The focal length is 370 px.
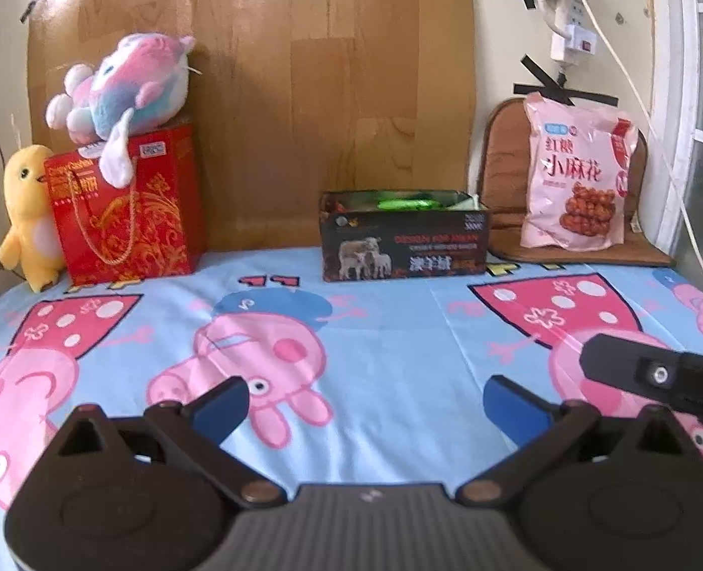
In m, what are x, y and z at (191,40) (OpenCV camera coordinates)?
(-0.224, -0.335, 0.397)

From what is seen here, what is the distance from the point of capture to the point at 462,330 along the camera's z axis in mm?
342

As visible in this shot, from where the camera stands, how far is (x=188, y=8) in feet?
1.30

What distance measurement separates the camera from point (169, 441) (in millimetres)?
72

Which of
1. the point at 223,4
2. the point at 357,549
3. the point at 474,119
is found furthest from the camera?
the point at 474,119

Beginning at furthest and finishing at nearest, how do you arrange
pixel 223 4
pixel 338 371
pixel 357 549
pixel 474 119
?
pixel 474 119 > pixel 223 4 > pixel 338 371 > pixel 357 549

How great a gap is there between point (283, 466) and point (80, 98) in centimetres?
49.4

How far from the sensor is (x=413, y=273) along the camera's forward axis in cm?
44.2

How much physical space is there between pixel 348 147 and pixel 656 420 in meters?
0.52

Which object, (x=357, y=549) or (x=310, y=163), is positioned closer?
(x=357, y=549)

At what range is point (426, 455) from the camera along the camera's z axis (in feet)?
0.73

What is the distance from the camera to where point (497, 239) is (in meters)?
0.55

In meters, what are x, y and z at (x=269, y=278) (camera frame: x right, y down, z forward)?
(-0.101, -0.008, 0.452)

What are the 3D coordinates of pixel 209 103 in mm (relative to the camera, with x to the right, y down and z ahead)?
(-209, -265, 471)

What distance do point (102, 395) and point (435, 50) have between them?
57.3 cm

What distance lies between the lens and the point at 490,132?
519 mm

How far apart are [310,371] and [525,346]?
0.19 metres

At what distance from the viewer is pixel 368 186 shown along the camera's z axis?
0.56m

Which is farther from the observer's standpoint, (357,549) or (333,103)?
(333,103)

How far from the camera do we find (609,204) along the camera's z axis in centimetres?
46.8

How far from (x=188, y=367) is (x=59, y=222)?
0.33m

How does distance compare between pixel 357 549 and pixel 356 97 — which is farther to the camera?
pixel 356 97
